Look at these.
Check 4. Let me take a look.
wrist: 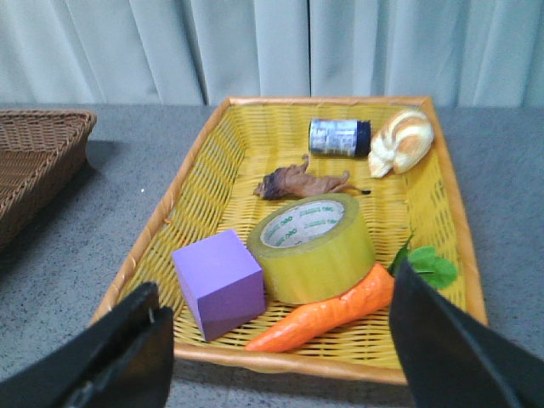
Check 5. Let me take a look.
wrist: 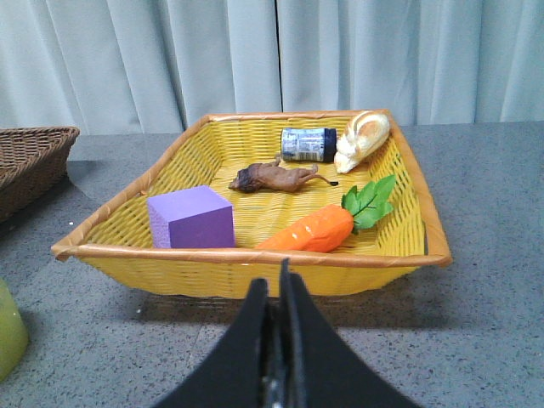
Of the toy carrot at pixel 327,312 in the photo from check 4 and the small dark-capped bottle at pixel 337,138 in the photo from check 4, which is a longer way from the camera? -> The small dark-capped bottle
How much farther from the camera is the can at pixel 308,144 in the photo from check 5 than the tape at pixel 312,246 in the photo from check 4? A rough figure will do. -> 27 cm
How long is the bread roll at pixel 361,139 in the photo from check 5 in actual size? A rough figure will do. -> 9 cm
